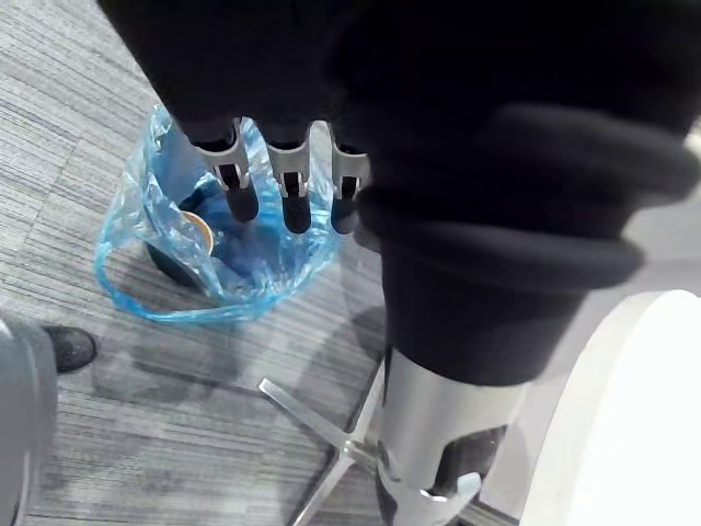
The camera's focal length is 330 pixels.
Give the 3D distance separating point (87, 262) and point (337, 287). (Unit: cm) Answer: ~42.9 centimeters.
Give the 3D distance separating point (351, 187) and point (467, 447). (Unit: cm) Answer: ~10.8 centimeters.
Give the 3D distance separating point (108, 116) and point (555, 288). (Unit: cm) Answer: ~65.6 centimeters.
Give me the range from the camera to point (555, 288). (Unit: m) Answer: ~0.059 meters.
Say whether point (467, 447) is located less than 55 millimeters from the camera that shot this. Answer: No.
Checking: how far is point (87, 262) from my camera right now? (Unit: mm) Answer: ~484 millimeters.
